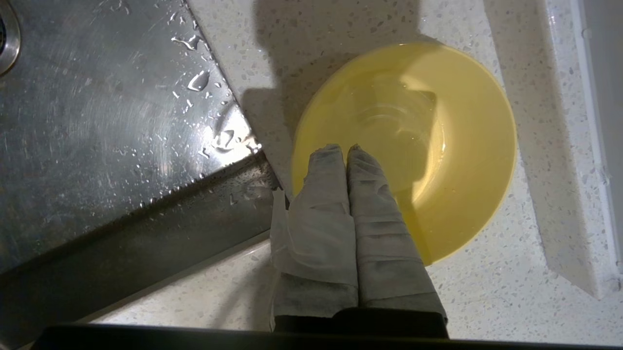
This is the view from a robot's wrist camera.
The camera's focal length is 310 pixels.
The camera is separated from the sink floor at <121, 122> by 39 cm.
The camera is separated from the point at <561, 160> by 19 cm.
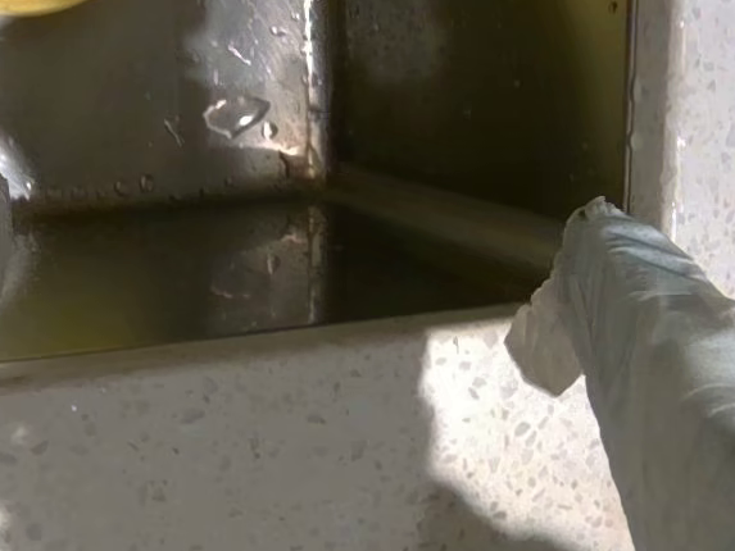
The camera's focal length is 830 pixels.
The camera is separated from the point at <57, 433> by 18 cm.
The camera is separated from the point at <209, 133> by 40 cm.
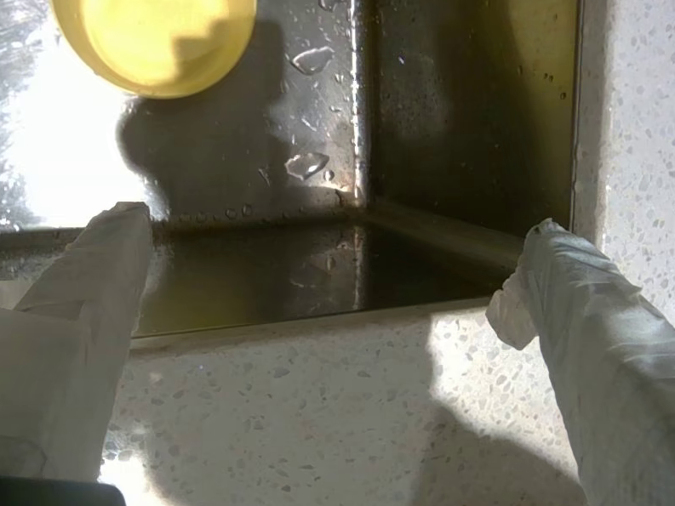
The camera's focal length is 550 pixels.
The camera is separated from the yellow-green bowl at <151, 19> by 36 cm.
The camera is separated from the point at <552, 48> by 24 cm.
